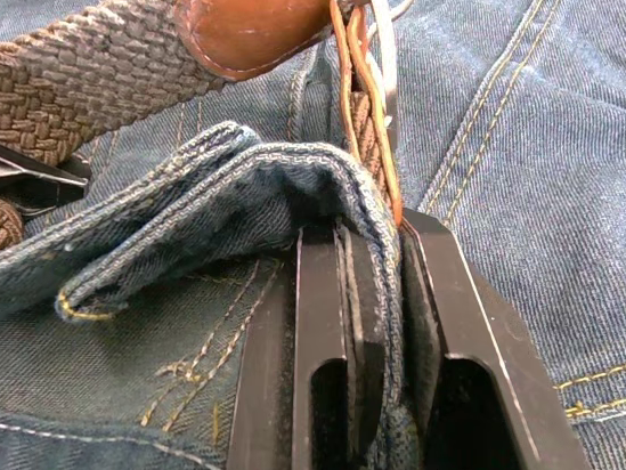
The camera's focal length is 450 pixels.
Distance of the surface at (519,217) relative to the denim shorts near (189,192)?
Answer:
7.2 centimeters.
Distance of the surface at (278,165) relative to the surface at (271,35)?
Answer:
4.0 centimeters.
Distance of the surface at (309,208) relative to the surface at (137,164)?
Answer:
6.9 centimeters.
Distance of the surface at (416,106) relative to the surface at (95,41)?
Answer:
8.1 centimeters.
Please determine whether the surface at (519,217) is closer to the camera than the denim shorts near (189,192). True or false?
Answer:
False.
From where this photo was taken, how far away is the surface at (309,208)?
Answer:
8.4 centimeters.
